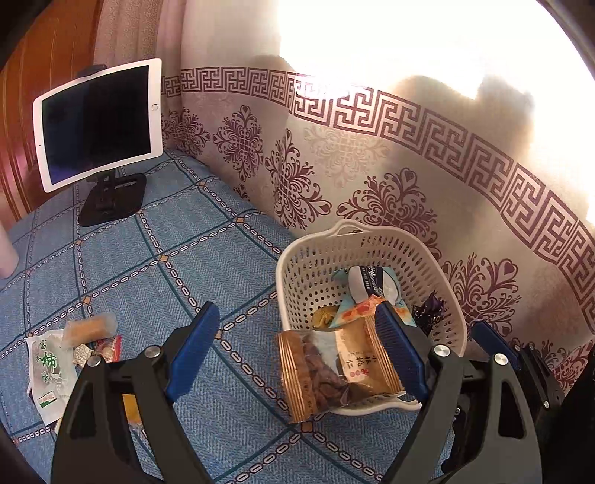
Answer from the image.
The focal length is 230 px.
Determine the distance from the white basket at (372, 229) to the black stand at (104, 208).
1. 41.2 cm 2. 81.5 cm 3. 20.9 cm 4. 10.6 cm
1
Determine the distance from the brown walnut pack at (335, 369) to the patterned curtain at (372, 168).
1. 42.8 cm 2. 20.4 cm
2
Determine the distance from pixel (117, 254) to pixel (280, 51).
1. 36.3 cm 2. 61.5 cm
1
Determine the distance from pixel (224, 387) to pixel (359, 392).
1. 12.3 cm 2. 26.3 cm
1
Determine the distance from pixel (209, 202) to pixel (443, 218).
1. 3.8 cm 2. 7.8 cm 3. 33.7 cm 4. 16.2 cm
3
